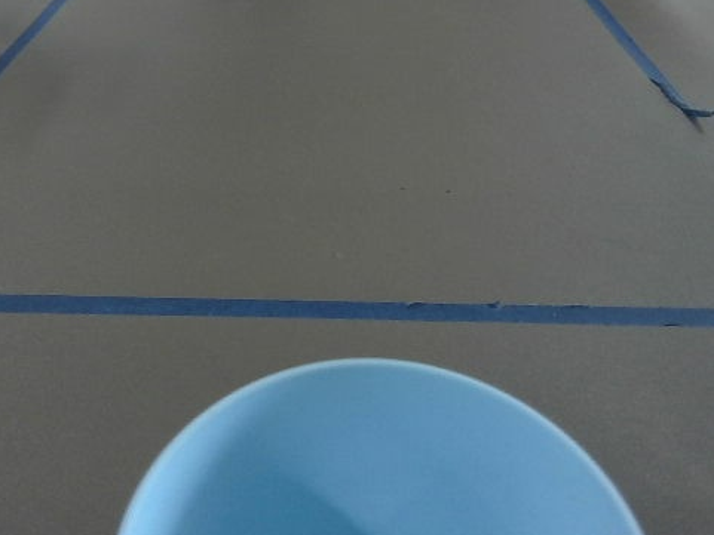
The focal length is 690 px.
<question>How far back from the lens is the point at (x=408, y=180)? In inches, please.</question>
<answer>Close to 13.1 in.</answer>
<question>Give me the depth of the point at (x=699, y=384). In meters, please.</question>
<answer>I'd say 0.243 m.</answer>
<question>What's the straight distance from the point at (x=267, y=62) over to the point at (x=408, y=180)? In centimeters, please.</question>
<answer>~15.1 cm</answer>
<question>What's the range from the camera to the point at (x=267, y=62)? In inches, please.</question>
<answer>That's 16.9 in.</answer>
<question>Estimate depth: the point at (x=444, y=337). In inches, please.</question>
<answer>Roughly 10.0 in.</answer>
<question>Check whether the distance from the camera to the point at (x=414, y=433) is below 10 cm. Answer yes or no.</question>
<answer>no</answer>
